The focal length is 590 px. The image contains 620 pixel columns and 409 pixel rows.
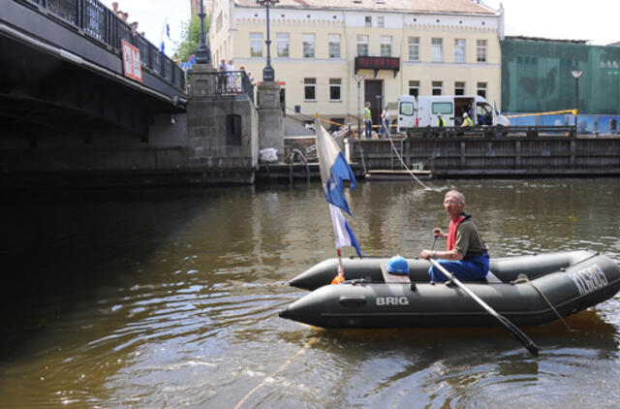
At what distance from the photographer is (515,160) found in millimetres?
30656

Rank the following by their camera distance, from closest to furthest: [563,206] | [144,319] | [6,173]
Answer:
[144,319]
[563,206]
[6,173]

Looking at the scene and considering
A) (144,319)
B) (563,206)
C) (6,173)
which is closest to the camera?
(144,319)

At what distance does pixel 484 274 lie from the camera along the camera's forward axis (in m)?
7.27

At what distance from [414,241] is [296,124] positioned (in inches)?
923

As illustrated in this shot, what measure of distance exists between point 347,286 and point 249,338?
1.29 metres

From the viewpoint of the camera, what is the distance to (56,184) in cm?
2538

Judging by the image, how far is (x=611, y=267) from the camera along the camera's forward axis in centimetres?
734

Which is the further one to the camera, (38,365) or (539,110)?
(539,110)

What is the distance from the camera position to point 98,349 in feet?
21.3

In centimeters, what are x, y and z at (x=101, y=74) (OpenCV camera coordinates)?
(-453, -283, 1271)

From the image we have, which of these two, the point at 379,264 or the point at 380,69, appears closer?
the point at 379,264

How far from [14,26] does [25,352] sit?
16.2 ft

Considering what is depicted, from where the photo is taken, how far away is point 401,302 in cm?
666

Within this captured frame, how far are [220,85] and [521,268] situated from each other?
20097 mm

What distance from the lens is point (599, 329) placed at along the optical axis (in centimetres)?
710

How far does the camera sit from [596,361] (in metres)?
6.15

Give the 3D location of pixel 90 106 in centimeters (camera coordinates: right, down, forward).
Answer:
(-650, -291, 1734)

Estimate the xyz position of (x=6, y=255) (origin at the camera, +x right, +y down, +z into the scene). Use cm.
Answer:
(-611, 102, 1178)

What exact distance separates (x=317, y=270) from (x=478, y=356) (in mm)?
2529

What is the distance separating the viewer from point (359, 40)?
4347 cm

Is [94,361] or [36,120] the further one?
[36,120]

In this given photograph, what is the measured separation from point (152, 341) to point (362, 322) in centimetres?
242
